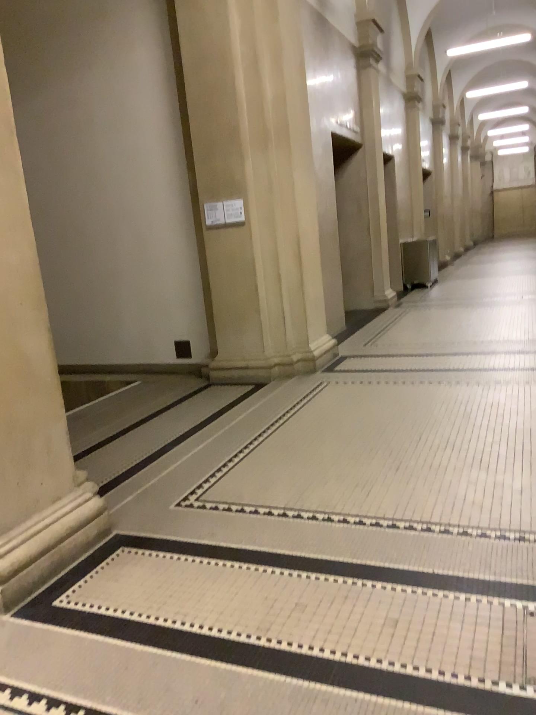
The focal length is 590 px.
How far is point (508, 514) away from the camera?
2.82 meters

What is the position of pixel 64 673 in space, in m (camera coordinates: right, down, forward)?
(-0.70, 1.12, 2.05)

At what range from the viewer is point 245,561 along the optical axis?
2682mm

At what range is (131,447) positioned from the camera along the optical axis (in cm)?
435

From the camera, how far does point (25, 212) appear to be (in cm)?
273

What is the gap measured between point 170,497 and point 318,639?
5.01ft

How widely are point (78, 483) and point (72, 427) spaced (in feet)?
6.28

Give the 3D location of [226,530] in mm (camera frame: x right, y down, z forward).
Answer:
(-203, 905, 2973)

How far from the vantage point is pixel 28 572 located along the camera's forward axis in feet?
8.43

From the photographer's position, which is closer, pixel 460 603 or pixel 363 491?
pixel 460 603

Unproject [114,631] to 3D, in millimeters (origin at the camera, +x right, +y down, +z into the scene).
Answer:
(-580, 1072, 2264)

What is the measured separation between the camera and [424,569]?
2475 mm

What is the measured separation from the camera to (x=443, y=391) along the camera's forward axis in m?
4.95

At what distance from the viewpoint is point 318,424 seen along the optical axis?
441 centimetres

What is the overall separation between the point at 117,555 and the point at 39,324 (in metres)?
1.17

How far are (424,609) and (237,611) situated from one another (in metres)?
0.71

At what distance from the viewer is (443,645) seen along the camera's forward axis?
6.61 ft

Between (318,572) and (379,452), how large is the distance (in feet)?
4.51

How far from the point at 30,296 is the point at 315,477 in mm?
1850
